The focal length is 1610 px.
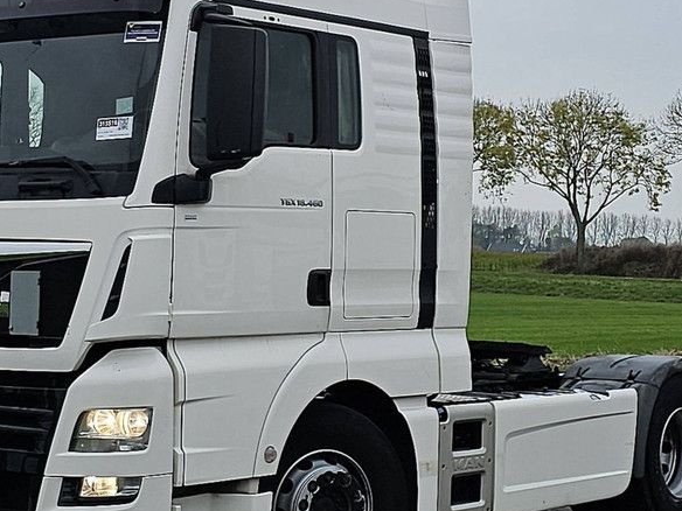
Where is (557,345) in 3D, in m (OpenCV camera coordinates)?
(3.62, 1.51, 27.11)

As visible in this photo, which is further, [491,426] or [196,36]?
[491,426]

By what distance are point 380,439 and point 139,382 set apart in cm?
160

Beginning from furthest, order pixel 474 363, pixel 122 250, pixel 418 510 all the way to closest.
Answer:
1. pixel 474 363
2. pixel 418 510
3. pixel 122 250

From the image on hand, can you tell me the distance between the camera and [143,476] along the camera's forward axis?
7.08m

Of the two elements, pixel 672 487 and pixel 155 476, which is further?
pixel 672 487

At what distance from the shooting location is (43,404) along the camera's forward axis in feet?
23.7

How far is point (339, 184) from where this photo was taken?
800 centimetres

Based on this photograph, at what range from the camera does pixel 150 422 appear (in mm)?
7084

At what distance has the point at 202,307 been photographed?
288 inches

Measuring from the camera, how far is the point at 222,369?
7.37 meters

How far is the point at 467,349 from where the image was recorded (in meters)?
8.91

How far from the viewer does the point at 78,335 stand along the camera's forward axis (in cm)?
708

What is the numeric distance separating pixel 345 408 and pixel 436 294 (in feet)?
3.06

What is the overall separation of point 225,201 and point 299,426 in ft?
3.93

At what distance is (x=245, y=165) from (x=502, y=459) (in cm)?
253

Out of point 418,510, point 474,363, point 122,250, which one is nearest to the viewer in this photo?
point 122,250

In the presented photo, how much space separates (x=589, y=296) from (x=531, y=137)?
2785cm

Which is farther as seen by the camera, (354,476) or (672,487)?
(672,487)

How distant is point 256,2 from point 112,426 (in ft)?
7.03

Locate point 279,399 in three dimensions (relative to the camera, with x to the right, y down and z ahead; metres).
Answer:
(-0.29, 0.68, 7.64)

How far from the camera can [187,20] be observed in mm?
7290

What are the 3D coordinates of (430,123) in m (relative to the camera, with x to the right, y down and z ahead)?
(0.47, -0.71, 8.58)
